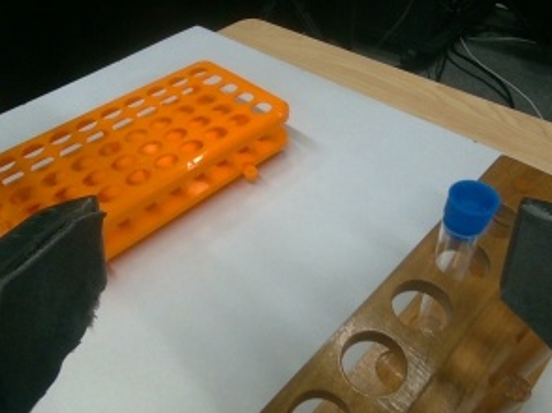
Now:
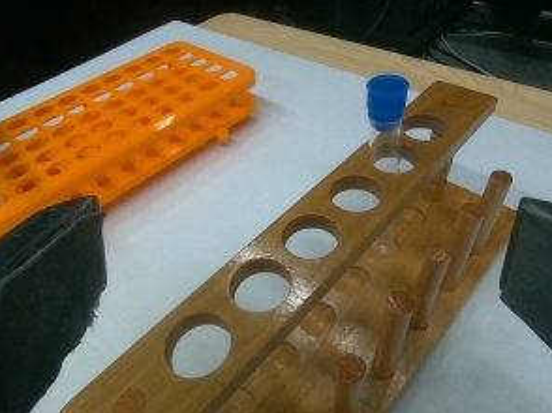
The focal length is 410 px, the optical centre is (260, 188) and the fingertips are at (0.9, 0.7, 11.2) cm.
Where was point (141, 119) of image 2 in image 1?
[168, 154]
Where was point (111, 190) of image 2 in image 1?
[132, 233]
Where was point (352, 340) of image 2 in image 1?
out of view
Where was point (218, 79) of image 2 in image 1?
[251, 112]
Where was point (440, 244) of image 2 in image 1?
[507, 342]
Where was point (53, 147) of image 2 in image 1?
[72, 183]
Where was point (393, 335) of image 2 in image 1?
out of view
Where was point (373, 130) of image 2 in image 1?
[446, 234]
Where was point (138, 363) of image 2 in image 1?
out of view
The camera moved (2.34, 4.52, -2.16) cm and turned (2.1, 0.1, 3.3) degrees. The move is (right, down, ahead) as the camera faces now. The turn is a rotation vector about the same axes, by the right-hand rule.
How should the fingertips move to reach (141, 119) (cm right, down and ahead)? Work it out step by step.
In image 1: (168, 154)
Lens distortion: small
Corrected for the turn = (168, 154) rotated by (-2.1, -0.1, -3.3) degrees = (166, 174)
Parallax in y = 174 - 119 = 55 px
Pixels from centre = 174 - 188 = -14 px
Depth = (focal length × move down - pixels from centre × move ahead) / parallax = (410 × 4.52 - (-14) × (-2.16)) / 55 = (1853.2 - 30.24) / 55 = 1822.96 / 55 = 33.1 cm
Right of the camera = (x - centre x) × depth / focal length = (141 - 260) × 33.1 / 410 = -9.6 cm
Down from the camera = (y - centre y) × depth / focal length = (119 - 188) × 33.1 / 410 = -5.6 cm
From the fingertips = (right, down, depth) - fingertips = (-9.6, -5.6, 33.1) - (0.9, 0.7, 11.2) = (-10.5, -6.3, 21.9) cm
Between the fingers? no
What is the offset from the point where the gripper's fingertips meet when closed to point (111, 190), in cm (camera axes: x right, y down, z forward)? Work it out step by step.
In image 1: (132, 233)
Lens distortion: small
Corrected for the turn = (132, 233) rotated by (-2.1, -0.1, -3.3) degrees = (134, 256)
Parallax in y = 256 - 190 = 66 px
Pixels from centre = 256 - 188 = 68 px
Depth = (focal length × move down - pixels from centre × move ahead) / parallax = (410 × 4.52 - 68 × (-2.16)) / 66 = (1853.2 - (-146.88)) / 66 = 2000.08 / 66 = 30.3 cm
Right of the camera = (x - centre x) × depth / focal length = (111 - 260) × 30.3 / 410 = -11.0 cm
Down from the camera = (y - centre y) × depth / focal length = (190 - 188) × 30.3 / 410 = 0.1 cm
From the fingertips = (right, down, depth) - fingertips = (-11.0, 0.1, 30.3) - (0.9, 0.7, 11.2) = (-11.9, -0.6, 19.1) cm
Between the fingers? no
